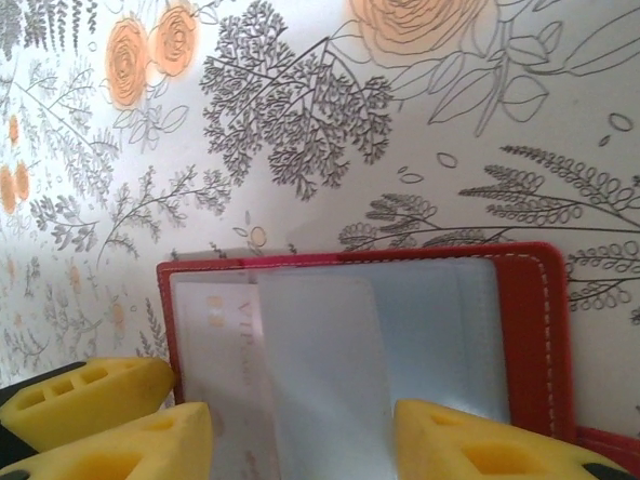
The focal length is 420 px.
the pale VIP card at pixel 218,316 lateral offset from jaws: 0.031 metres left
the pale VIP card at pixel 218,316 ahead of fingertips along the approach axis: 0.068 metres
